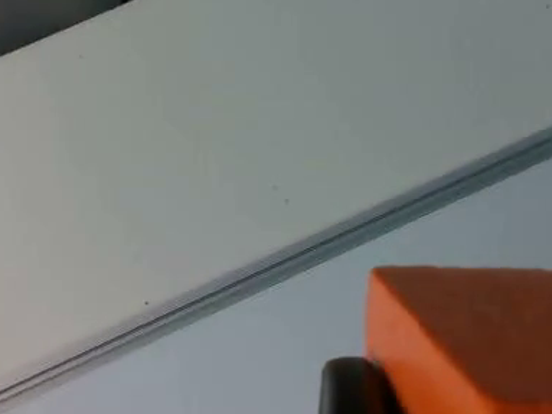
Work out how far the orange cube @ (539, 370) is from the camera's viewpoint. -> ~9.1 centimeters
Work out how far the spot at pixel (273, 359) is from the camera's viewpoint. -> ~48.1 centimeters
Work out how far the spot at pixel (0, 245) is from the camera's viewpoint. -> ~51.1 centimeters
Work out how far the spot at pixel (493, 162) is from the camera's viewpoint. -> ~52.3 centimeters
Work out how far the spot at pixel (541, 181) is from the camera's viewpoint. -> ~51.8 centimeters
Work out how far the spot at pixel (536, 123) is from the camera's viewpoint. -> ~53.3 centimeters
